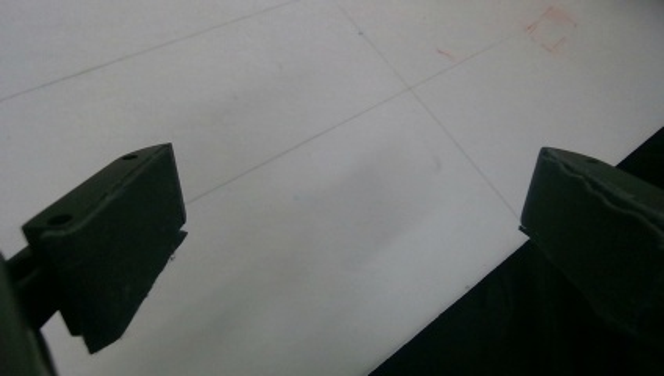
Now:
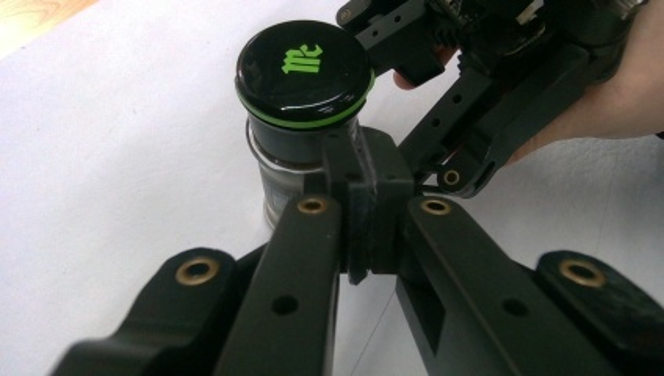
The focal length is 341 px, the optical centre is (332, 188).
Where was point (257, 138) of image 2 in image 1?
moved
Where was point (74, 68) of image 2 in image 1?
out of view
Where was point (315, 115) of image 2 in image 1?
moved
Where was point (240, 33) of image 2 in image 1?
out of view
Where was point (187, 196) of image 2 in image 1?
out of view
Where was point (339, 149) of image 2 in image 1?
moved
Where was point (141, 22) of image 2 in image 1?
out of view
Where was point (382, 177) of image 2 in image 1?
moved
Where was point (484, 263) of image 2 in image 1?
on the gripper
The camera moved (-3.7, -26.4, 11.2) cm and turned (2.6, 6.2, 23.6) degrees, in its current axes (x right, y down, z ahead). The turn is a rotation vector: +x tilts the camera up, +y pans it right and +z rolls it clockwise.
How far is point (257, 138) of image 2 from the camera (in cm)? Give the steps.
In image 1: it moved, so can't triangulate
Depth ≈ 11.4 cm
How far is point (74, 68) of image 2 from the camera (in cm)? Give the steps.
In image 1: out of view, so can't triangulate
Depth ≈ 23.0 cm
